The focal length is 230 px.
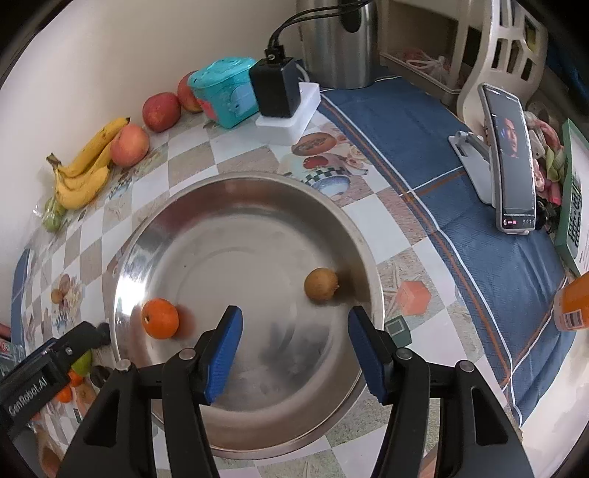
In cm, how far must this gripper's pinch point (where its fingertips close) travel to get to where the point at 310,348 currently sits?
4.8

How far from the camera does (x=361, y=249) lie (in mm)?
148

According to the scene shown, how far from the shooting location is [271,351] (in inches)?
6.40

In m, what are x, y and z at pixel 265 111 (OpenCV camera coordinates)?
(-0.031, -0.157, 0.214)

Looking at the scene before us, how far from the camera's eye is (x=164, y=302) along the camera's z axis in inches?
6.45

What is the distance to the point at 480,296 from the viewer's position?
14.9 cm

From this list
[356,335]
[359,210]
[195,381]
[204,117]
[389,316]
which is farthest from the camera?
[204,117]

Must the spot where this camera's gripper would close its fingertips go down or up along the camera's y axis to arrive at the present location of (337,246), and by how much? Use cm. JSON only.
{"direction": "up", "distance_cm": 4.1}

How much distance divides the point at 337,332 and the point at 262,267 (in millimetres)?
81

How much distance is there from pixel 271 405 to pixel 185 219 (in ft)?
0.607

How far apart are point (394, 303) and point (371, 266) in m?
0.045

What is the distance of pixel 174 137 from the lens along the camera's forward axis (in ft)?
0.949

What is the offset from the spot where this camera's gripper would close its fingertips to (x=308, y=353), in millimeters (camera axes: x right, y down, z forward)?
(10, 39, 29)

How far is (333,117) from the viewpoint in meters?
0.252

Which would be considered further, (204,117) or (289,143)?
(204,117)

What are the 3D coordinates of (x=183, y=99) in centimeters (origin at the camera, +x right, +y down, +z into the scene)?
(-18.2, -25.4, 27.7)

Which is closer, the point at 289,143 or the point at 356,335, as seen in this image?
the point at 356,335

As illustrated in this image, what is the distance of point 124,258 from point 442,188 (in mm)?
330

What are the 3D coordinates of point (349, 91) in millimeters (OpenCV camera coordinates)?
(86, -250, 277)

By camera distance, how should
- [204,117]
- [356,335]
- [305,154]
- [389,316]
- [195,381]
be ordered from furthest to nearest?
[204,117]
[305,154]
[389,316]
[356,335]
[195,381]

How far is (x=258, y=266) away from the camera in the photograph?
0.190 meters

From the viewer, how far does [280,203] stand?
0.626 ft

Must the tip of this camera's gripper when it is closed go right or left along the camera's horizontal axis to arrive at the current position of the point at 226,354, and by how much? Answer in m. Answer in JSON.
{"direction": "left", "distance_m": 0.030}

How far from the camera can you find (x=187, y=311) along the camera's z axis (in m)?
0.183

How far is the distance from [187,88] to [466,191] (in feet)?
1.377

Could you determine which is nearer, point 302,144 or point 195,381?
point 195,381

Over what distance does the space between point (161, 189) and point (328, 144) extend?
213mm
